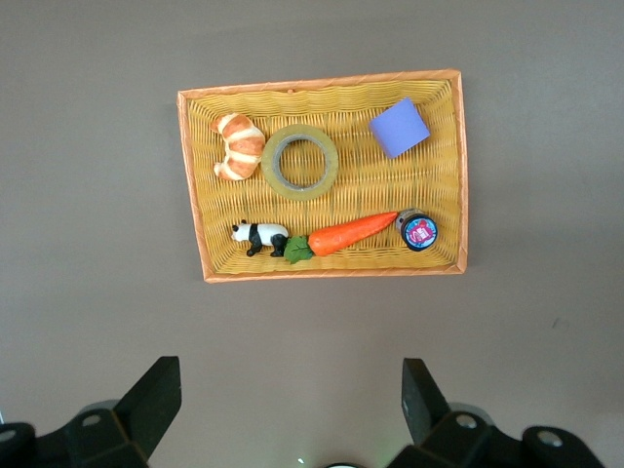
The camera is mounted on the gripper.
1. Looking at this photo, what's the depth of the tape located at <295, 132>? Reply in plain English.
Relative to the camera, the tape located at <295, 132> sits at a depth of 54.1 cm.
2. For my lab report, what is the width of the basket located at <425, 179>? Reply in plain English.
The basket located at <425, 179> measures 27.9 cm across.
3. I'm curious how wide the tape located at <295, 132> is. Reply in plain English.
The breadth of the tape located at <295, 132> is about 11.1 cm.
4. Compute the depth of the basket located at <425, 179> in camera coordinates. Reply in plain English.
The camera sees the basket located at <425, 179> at a depth of 58.1 cm.
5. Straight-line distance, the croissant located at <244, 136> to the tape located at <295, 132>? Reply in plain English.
The Euclidean distance from the croissant located at <244, 136> to the tape located at <295, 132> measures 7.6 cm.
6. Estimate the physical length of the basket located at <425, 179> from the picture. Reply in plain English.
From one end to the other, the basket located at <425, 179> is roughly 39.8 cm.
